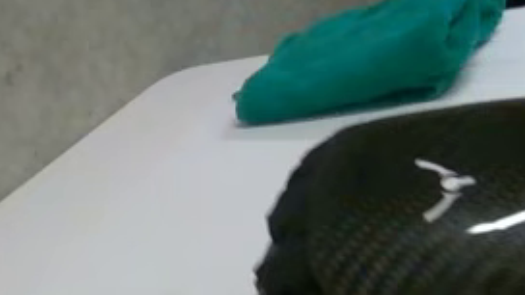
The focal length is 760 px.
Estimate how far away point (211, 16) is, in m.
1.106
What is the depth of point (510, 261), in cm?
20.4
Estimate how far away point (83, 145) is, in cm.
87.2
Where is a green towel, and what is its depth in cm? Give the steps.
Position in the image: (402, 47)
Opposite edges: (237, 111), (501, 12)
Size in pixels = √((501 - 237)² + (111 - 12)²) = 282 px
Real size ≈ 24.5 cm
Depth = focal length × real size / size in pixels = 760 × 24.5 / 282 = 66.0 cm
